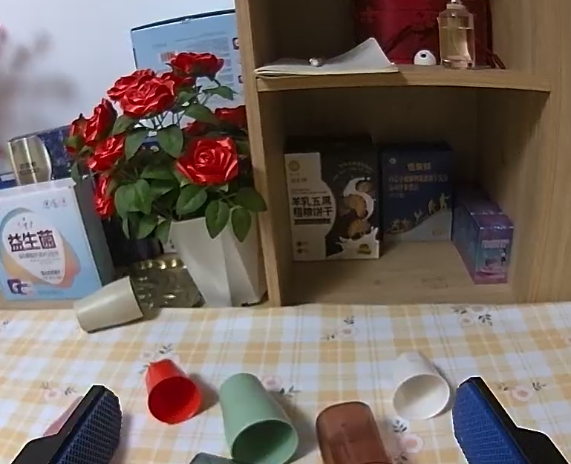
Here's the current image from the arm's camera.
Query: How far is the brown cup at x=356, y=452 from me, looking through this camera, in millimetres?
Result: 377 millimetres
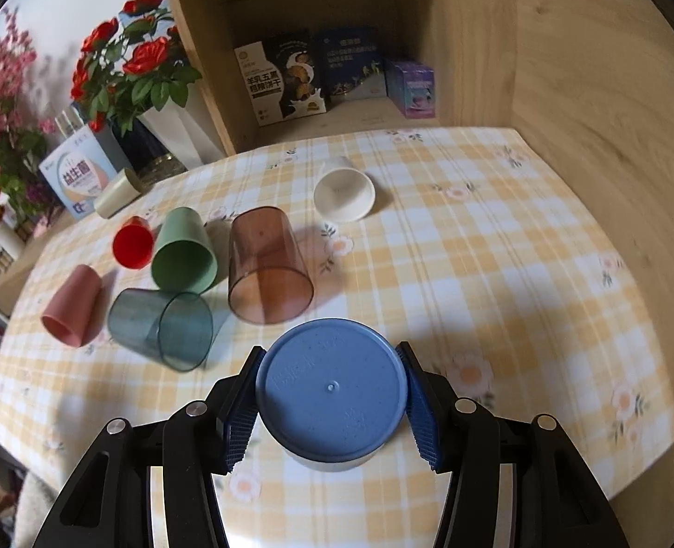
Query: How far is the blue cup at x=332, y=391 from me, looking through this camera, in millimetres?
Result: 90 millimetres
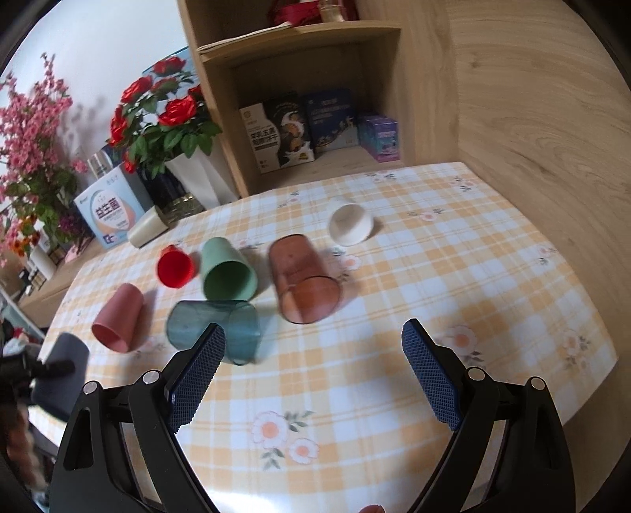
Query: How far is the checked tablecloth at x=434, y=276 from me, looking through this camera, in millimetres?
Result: 285 millimetres
